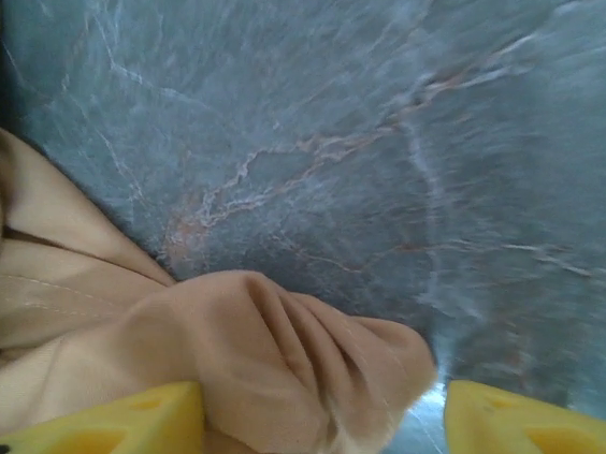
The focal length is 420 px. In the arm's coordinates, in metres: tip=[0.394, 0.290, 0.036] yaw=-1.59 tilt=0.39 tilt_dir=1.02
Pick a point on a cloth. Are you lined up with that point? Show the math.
Cloth: at (280, 439)
Spot straight below the gripper: (324, 400)
Error right in the image ≈ -0.006 m
Error up in the image ≈ -0.003 m
Image right, in the arm's axes = (cos(yaw), sin(yaw)) = (cos(-1.59), sin(-1.59)) = (-0.019, -1.000)
Image up, in the arm's axes = (-sin(yaw), cos(yaw)) = (1.000, -0.019)
Move = error right · image right + error up · image up = -0.006 · (-0.019, -1.000) + (-0.003) · (1.000, -0.019) = (-0.003, 0.006) m
Target = tip + move = (0.394, 0.290) + (-0.003, 0.006) = (0.391, 0.296) m
Distance to move = √((-0.003)² + 0.006²) = 0.007 m
Lined up (within 0.02 m)? 0.007 < 0.02, so yes
